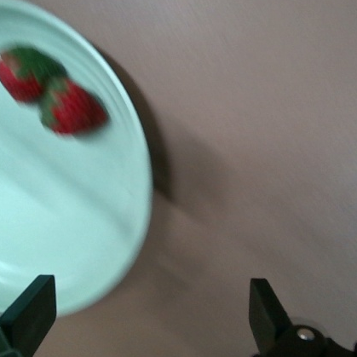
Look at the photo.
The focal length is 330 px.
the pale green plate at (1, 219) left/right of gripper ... left
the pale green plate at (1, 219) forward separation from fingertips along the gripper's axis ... 7.0cm
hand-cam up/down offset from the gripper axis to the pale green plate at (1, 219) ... up by 2.2cm
